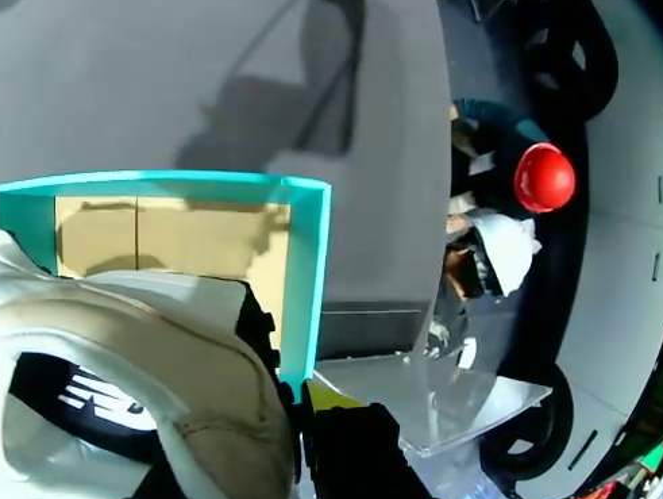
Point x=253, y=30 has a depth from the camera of 331 mm.
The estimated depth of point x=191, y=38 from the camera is 302 mm.
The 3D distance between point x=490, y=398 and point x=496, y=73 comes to 2084 mm.
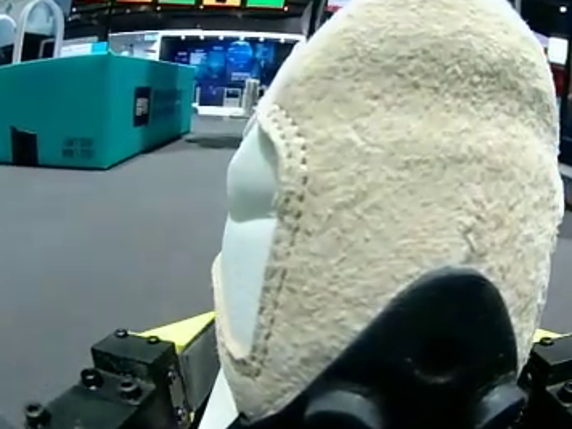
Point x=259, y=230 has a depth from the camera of 59 mm.
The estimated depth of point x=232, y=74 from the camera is 6007 mm.
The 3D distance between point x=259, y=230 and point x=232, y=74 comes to 6578 mm.
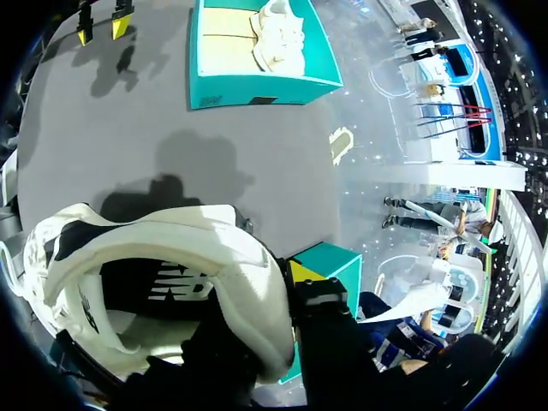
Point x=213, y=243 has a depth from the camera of 81 mm.
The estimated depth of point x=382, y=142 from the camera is 1941 mm.
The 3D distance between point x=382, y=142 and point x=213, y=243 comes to 2422 mm.
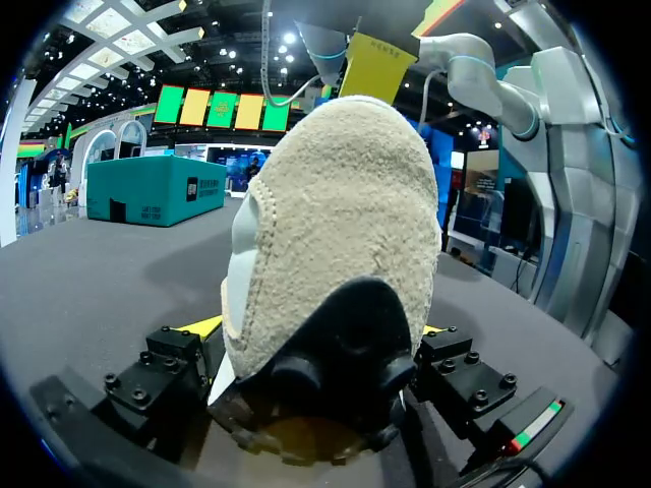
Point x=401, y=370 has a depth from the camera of 50 mm.
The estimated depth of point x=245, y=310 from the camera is 55 mm.
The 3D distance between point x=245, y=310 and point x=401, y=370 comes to 47 mm.
